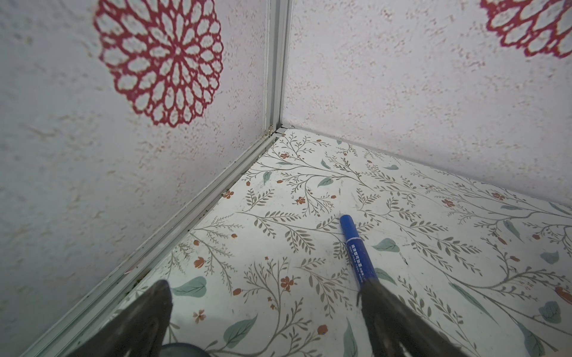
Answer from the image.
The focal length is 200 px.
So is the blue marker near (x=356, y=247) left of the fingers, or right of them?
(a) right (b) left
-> (a)
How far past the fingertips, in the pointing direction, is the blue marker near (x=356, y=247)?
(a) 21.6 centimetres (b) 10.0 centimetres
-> (b)
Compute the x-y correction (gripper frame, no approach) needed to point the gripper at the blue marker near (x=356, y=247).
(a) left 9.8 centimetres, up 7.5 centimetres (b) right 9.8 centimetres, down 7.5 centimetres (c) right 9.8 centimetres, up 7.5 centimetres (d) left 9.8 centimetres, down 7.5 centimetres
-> (b)
